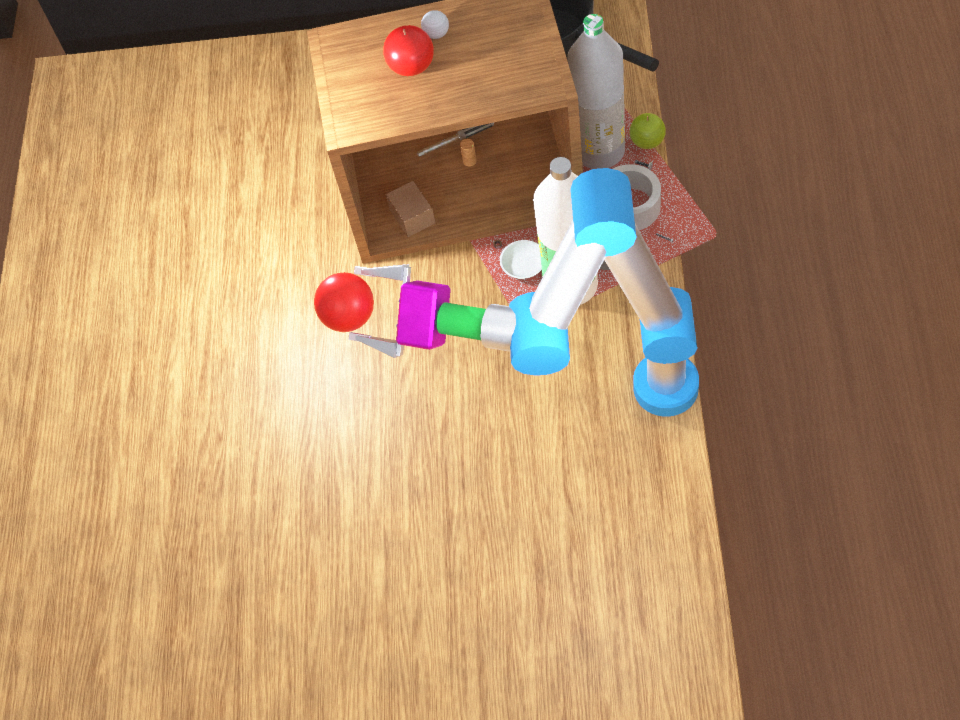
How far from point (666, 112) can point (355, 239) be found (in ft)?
4.09

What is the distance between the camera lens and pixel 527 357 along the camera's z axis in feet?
5.92

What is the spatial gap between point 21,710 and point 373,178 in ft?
3.36

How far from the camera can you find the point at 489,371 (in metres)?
2.22

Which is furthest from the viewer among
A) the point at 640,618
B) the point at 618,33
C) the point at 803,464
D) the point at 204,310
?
the point at 803,464

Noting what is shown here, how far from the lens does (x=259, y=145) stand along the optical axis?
98.54 inches

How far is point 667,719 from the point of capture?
1.92 meters

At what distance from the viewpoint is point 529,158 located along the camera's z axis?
7.880 feet

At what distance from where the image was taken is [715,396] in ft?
9.52

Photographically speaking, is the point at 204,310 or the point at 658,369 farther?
the point at 204,310

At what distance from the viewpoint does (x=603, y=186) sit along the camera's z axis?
174.4 cm

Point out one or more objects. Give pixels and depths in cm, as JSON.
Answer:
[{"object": "cylinder", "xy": [468, 152], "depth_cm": 237.3}, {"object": "box", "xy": [410, 208], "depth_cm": 232.0}]

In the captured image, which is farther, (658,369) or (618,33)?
(618,33)

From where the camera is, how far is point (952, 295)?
116.67 inches

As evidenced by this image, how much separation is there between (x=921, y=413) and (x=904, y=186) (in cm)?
56.8

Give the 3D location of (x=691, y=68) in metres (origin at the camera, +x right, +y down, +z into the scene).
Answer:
(0.504, -0.694, 3.346)

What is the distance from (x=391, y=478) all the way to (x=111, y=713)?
52.6cm

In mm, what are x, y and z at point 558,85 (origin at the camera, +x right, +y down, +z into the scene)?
(118, -411, 2106)
